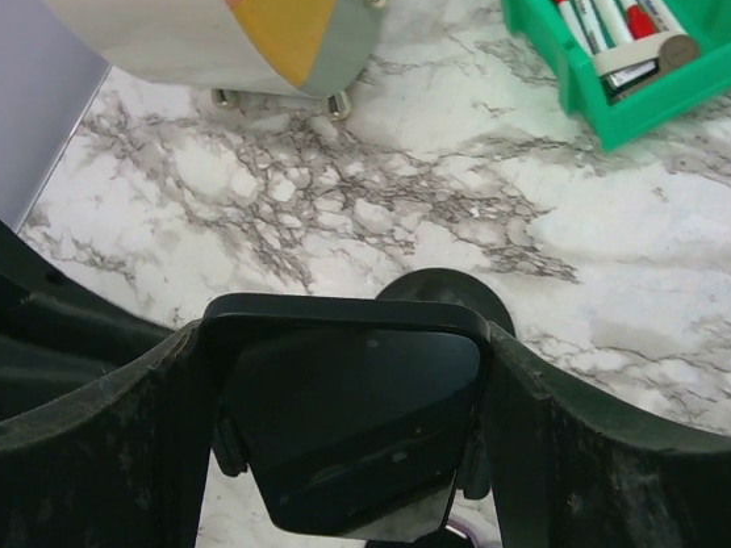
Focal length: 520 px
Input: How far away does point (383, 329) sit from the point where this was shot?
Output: 12.2 centimetres
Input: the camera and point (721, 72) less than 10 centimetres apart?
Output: no
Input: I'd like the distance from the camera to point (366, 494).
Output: 16.0 centimetres
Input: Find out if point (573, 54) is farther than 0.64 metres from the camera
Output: no
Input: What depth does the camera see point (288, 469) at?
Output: 15.7 centimetres
